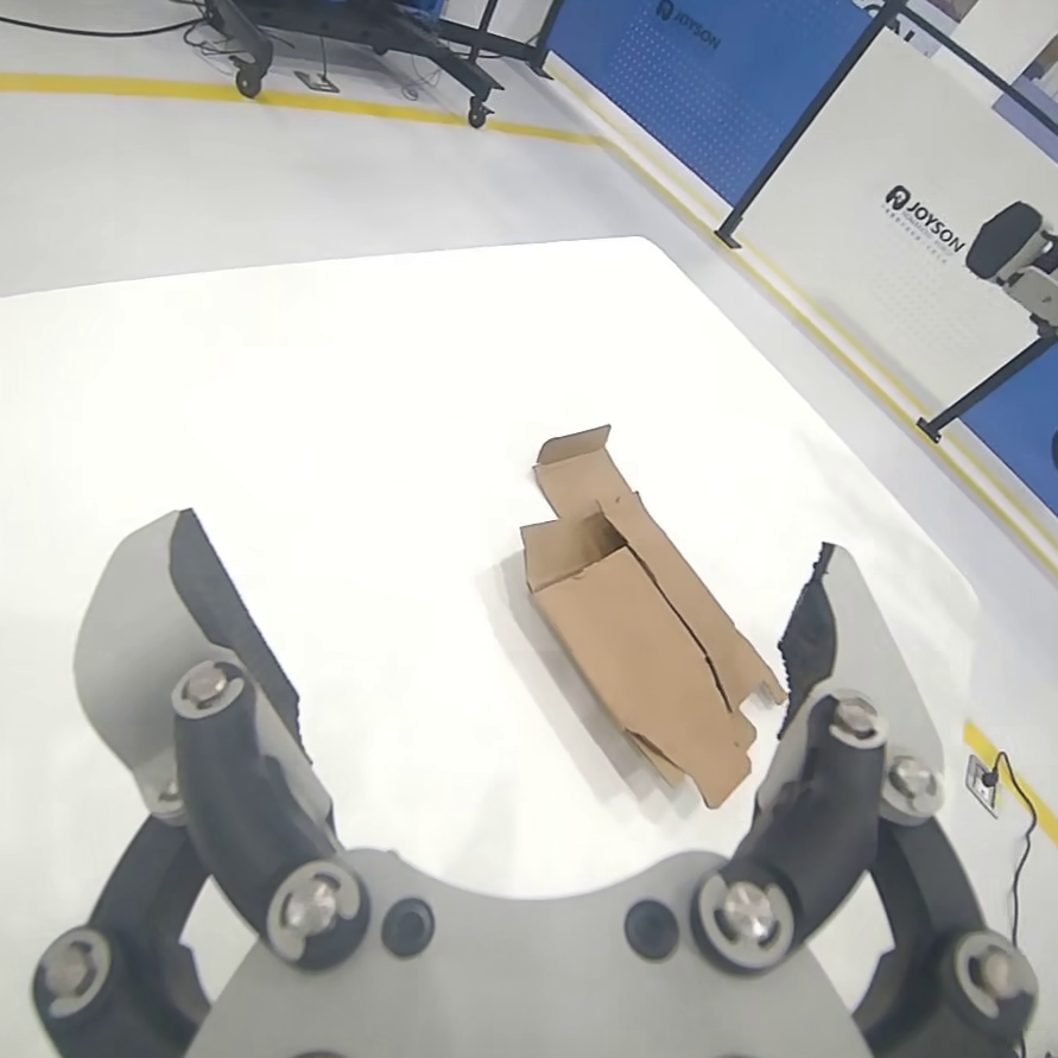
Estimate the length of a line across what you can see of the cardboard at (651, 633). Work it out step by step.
Real span ≈ 22.3 cm
Endpoints: (536, 462), (746, 775)
Span in pixels = √((746 - 536)² + (775 - 462)²) = 377 px
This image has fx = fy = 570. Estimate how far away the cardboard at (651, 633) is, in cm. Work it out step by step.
Depth = focal length · real span / span in pixels = 570 · 22.3 / 377 = 33.7 cm
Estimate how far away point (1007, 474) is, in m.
2.528
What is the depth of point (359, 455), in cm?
31.8
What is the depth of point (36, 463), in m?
0.231
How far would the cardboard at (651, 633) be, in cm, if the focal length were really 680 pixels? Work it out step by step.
Depth = focal length · real span / span in pixels = 680 · 22.3 / 377 = 40.2 cm
